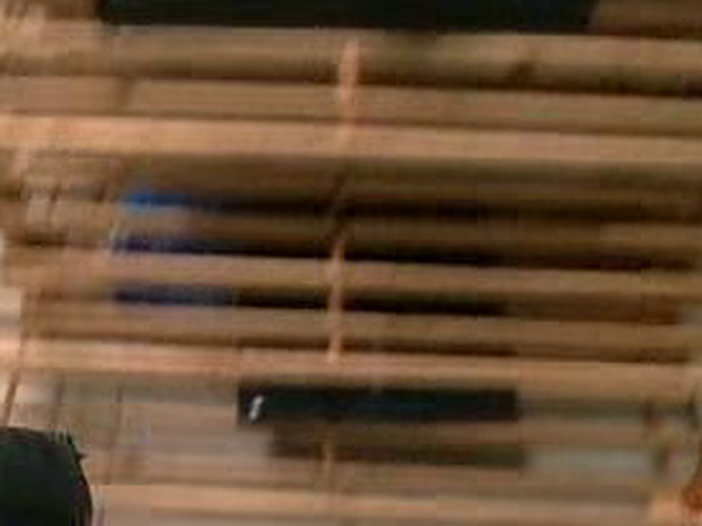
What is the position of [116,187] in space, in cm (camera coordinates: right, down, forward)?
(-18.9, -5.9, 83.6)

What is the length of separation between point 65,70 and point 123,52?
0.037m

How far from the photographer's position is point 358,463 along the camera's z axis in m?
0.899

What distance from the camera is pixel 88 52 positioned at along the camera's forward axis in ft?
1.983

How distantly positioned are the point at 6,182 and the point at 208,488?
0.995 ft

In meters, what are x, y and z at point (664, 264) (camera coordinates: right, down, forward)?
(0.240, 0.002, 0.804)

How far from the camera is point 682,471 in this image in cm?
88.7

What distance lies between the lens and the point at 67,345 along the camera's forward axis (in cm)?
77.9

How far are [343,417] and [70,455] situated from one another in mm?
801

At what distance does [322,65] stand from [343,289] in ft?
0.768

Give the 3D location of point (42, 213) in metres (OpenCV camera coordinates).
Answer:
(-0.251, -0.040, 0.843)

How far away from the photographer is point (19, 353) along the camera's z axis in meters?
0.766

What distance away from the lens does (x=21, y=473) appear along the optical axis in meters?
0.085

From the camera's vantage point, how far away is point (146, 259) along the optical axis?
2.660 ft

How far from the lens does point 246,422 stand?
0.895m

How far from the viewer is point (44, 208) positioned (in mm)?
844
